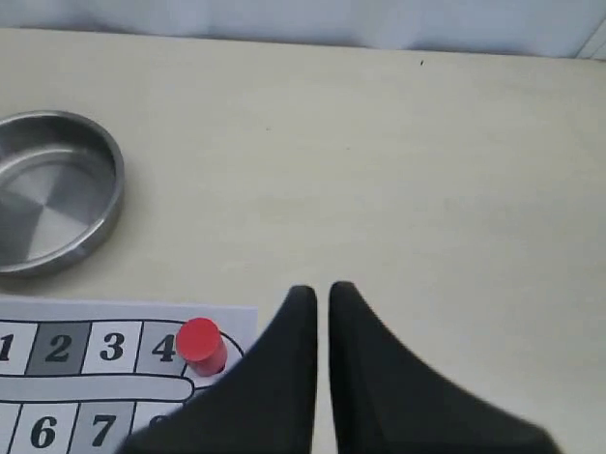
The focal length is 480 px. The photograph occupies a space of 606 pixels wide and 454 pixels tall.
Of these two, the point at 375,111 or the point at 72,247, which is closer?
the point at 72,247

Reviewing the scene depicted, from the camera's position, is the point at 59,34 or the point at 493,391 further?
the point at 59,34

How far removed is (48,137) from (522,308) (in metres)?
0.510

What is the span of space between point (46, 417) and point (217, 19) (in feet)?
1.552

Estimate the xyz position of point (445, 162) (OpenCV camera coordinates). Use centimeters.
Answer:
(15.9, -7.2, 53.1)

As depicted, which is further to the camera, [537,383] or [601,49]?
[601,49]

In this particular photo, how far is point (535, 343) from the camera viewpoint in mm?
438

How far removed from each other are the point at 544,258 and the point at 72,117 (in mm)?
497

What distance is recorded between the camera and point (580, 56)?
0.611m

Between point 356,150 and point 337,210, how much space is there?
8.2cm

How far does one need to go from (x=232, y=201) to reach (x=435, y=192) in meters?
0.217

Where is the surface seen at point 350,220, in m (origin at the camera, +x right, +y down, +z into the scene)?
(0.049, -0.007, 0.492)

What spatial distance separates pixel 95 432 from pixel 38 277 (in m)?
0.155

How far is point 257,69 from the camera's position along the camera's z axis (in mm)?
592

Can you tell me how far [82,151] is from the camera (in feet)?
1.688

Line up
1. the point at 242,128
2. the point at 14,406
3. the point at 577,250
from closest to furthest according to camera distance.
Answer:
the point at 14,406, the point at 577,250, the point at 242,128

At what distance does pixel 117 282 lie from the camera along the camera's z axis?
0.453m

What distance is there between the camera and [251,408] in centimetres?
6.5

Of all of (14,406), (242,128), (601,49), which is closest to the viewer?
(14,406)

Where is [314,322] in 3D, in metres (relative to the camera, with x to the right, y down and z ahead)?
(0.002, 0.020, 0.100)

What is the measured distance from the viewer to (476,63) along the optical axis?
0.606 meters

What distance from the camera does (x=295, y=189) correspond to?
1.667 feet

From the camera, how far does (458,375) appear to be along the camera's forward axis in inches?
16.63
